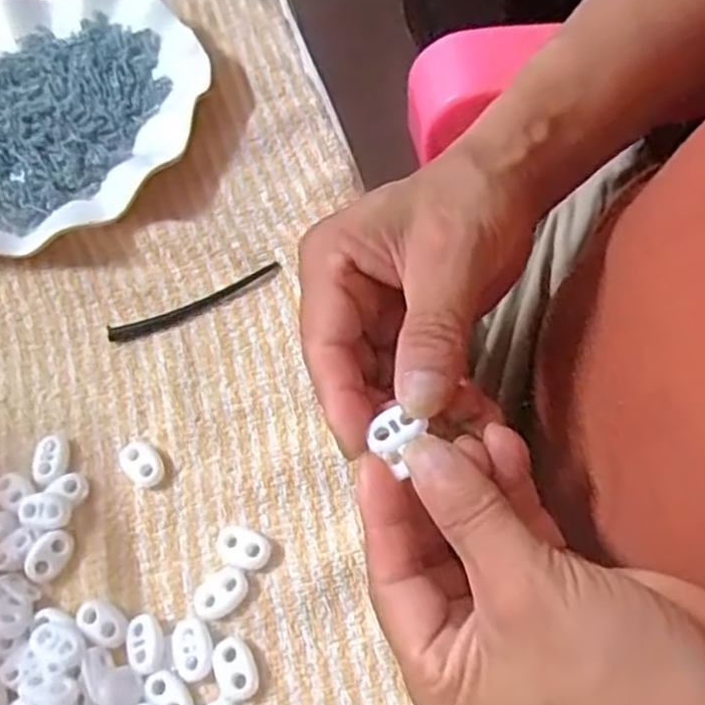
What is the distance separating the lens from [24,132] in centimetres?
40.2

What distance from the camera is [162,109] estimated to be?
0.404 metres

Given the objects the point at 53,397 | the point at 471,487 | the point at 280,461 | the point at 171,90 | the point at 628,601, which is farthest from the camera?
the point at 171,90

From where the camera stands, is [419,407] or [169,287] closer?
[419,407]

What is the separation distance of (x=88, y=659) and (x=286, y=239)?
8.00 inches

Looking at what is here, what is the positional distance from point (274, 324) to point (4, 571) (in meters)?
0.156

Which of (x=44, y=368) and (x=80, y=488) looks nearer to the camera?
(x=80, y=488)

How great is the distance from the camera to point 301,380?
0.336m

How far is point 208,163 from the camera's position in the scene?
0.396 m

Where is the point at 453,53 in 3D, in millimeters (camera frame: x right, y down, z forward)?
(53, -161, 418)

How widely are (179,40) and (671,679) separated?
14.84 inches

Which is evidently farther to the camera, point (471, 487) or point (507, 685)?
point (471, 487)

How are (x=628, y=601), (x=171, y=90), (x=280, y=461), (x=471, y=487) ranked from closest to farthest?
(x=628, y=601) → (x=471, y=487) → (x=280, y=461) → (x=171, y=90)

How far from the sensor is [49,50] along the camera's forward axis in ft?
1.415

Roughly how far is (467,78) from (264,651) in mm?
302

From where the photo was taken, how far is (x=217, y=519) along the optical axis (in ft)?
1.024

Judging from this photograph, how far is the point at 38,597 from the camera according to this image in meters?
0.303

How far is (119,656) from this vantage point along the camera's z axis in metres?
0.288

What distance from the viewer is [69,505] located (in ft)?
1.027

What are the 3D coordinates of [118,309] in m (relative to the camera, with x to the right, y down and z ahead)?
(-0.114, -0.021, 0.364)

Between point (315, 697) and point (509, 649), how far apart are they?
0.311 ft

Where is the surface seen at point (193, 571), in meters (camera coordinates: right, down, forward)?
(-0.066, 0.089, 0.304)

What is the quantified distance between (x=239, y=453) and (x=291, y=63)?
0.230 m
